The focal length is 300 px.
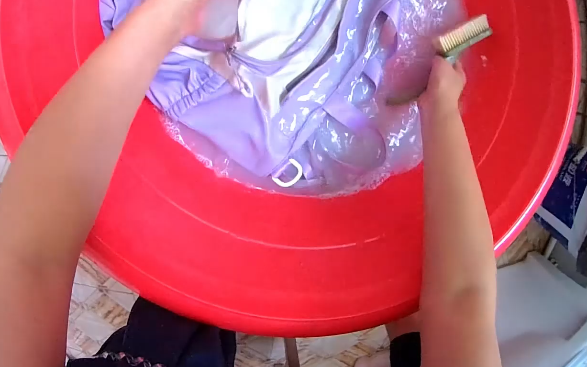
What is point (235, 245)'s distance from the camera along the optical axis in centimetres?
33.2

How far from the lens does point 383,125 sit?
0.426m

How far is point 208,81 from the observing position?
32.5 cm

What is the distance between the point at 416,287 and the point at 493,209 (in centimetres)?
15.2

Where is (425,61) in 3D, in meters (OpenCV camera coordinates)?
(0.220, -0.187, 0.410)

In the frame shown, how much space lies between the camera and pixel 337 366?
2.309ft

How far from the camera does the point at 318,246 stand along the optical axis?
37.1cm

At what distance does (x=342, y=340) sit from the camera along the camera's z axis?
652mm

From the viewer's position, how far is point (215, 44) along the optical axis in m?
0.286

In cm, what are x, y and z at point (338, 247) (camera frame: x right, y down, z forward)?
(6.0, 8.2, 37.2)

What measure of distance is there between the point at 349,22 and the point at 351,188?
24.3 centimetres

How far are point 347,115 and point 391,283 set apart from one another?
234 millimetres

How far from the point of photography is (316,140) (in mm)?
419

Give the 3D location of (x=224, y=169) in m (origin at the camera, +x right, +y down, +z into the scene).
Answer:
(-0.098, -0.019, 0.411)

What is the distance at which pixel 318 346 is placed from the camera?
2.106 feet

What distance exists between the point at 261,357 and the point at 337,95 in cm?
61.7
